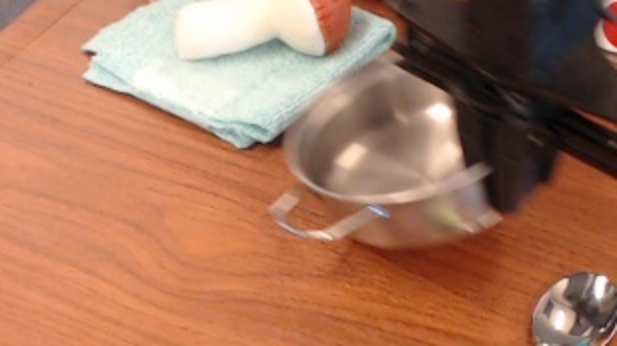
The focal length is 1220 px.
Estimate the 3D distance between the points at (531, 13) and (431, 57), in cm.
6.5
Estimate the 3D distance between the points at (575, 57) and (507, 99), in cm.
2.8
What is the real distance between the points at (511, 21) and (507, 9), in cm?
0.4
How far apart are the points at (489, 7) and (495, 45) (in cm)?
1.4
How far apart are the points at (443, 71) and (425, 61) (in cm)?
0.8
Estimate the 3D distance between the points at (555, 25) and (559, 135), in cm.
3.8
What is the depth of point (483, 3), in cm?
38.2
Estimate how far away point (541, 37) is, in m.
0.386
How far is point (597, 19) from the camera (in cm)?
41.2
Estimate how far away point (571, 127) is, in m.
0.405
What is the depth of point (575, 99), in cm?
38.7
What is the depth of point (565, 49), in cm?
40.3
